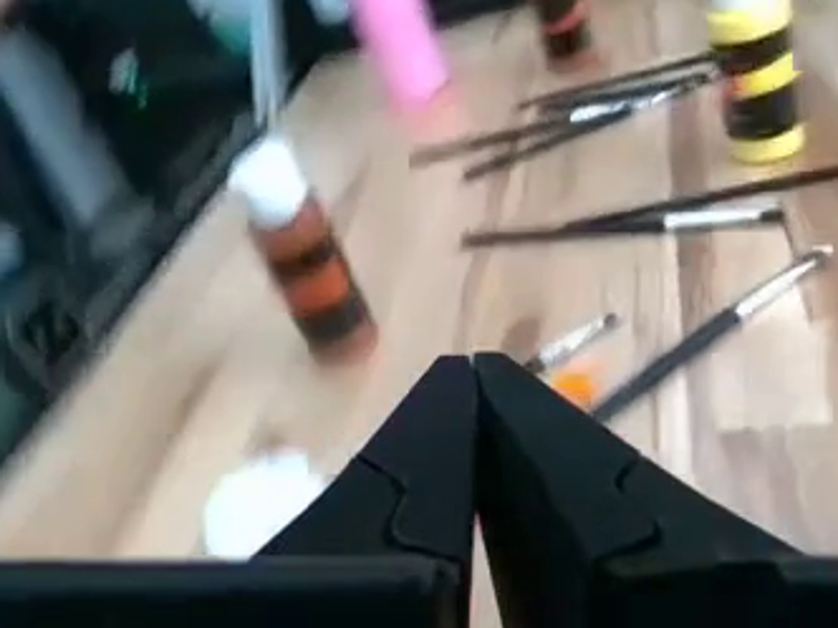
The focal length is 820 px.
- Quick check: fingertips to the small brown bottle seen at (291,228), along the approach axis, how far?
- 224 millimetres
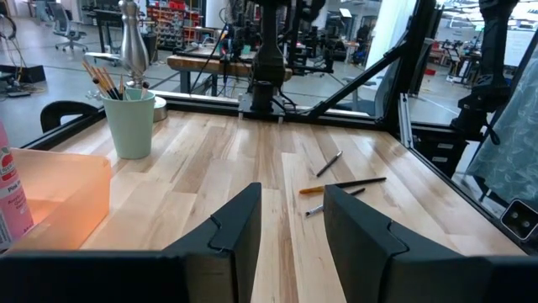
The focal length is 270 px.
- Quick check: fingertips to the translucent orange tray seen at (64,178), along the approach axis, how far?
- 215 millimetres
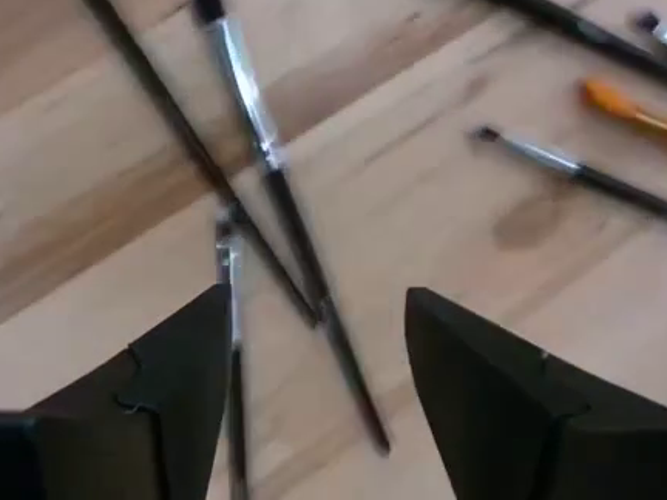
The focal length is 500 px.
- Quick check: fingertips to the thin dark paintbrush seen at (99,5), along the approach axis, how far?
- 35 millimetres
